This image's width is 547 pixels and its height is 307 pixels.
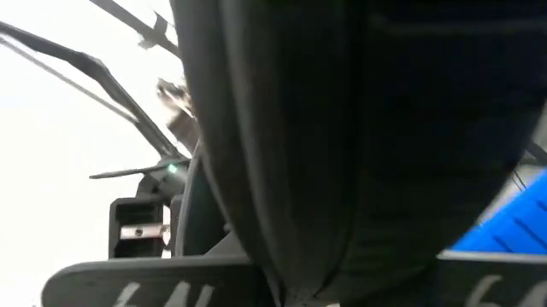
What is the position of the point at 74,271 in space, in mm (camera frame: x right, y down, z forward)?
(-26, 15, 35)

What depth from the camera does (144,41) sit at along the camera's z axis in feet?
4.690

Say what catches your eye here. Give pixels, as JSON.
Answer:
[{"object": "dark sole", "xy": [343, 128]}]

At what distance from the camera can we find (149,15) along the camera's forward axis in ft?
4.462

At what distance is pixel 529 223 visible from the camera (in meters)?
0.334

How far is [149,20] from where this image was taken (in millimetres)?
1363

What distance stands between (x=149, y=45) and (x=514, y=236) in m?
1.648

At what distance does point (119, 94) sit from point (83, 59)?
117mm

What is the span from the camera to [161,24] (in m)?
1.443

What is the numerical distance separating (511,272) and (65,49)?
868 millimetres

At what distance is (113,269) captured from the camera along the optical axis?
36 millimetres

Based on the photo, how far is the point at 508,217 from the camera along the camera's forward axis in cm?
34.2

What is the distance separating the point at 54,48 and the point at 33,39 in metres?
0.042

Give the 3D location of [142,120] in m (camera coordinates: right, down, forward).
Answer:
(-0.352, -0.086, 0.713)

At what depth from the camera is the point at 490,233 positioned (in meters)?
0.346
